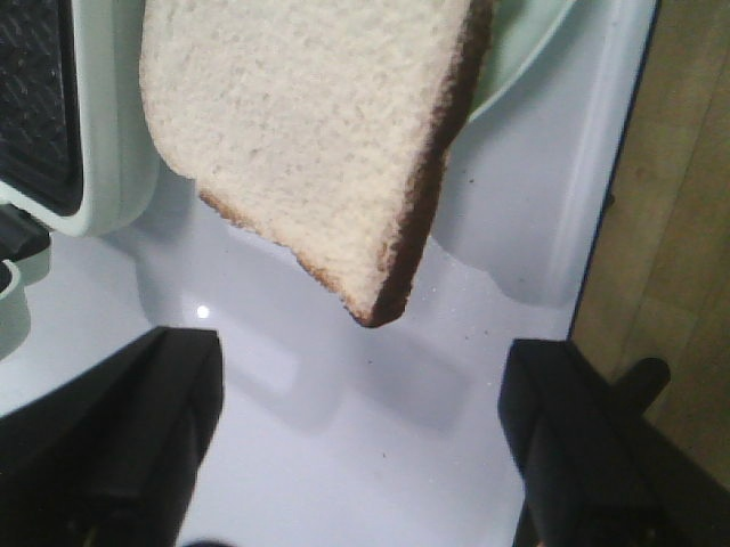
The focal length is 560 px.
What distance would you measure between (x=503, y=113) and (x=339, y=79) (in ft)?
0.169

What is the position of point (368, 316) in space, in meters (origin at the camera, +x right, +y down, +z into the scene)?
(0.001, 0.020, 0.160)

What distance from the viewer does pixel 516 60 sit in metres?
0.150

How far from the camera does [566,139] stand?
161 millimetres

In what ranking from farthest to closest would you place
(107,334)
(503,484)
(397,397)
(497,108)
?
(107,334) → (397,397) → (503,484) → (497,108)

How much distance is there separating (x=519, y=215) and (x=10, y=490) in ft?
0.482

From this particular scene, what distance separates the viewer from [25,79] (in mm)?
262

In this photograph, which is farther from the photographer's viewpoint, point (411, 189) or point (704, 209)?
point (704, 209)

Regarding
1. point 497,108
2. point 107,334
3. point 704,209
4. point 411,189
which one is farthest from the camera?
point 704,209

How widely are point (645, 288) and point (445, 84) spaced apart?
913 mm

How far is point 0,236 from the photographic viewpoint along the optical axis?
0.263 metres

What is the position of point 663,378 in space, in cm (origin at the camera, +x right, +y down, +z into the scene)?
(48.5, 21.3, 92.0)

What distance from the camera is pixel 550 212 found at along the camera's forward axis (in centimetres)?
16.8

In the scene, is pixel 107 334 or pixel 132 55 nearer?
pixel 132 55

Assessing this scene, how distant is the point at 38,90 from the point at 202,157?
0.113 metres

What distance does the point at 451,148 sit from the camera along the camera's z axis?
186 mm

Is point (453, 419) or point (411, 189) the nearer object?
point (411, 189)

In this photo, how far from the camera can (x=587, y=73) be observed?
0.504 ft

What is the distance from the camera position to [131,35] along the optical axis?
230 millimetres

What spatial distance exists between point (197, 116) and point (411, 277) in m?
0.102

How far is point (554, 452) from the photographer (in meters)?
0.083

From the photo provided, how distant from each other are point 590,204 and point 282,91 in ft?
0.323

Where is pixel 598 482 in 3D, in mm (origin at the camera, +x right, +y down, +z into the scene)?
(30, 31, 73)
